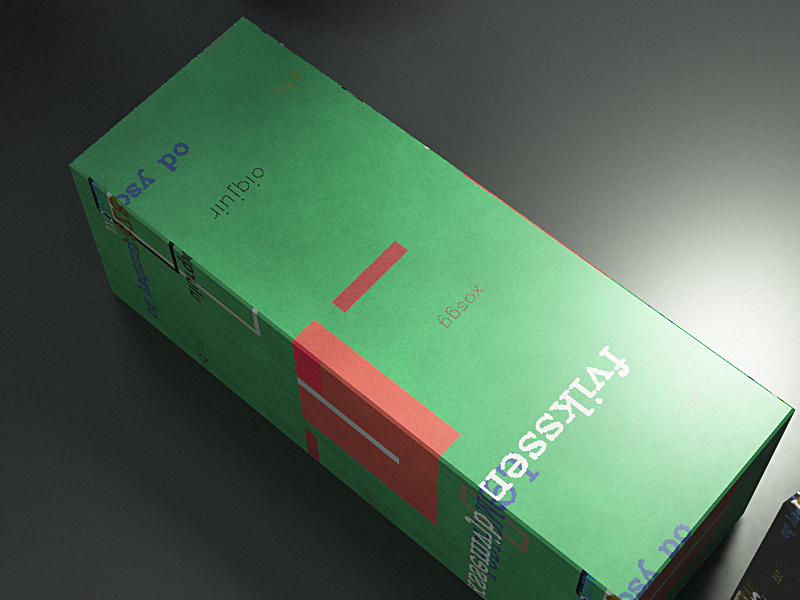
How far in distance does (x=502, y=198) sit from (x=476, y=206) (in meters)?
0.090

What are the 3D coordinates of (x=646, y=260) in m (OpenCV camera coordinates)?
(0.079, -0.013, 0.498)

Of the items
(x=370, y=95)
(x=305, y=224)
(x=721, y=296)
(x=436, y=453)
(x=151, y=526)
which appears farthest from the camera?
(x=370, y=95)

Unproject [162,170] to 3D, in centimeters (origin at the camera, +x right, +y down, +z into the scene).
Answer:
(-6.6, -3.6, 42.9)

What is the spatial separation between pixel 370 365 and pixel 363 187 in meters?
0.055

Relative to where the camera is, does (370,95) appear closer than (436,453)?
No

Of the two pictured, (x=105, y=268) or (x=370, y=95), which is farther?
(x=370, y=95)

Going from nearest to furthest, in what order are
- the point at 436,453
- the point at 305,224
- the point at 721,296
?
the point at 436,453
the point at 305,224
the point at 721,296

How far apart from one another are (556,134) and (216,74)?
0.131 meters

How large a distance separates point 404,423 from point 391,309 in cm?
3.3

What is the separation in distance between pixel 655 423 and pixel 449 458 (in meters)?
0.053

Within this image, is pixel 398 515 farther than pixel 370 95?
No

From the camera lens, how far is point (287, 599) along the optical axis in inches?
17.48

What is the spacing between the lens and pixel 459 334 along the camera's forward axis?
40.3cm

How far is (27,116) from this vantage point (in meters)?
0.528

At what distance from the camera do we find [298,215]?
0.421 m

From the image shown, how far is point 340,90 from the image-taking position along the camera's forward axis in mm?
442

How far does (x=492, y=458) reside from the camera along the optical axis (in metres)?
0.386

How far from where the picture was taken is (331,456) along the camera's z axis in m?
0.451

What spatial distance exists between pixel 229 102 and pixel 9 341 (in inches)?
4.37

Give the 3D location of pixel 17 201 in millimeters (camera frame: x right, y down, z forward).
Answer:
(-126, -33, 512)

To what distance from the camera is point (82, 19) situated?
0.549 m

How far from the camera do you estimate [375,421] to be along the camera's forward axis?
0.400 m
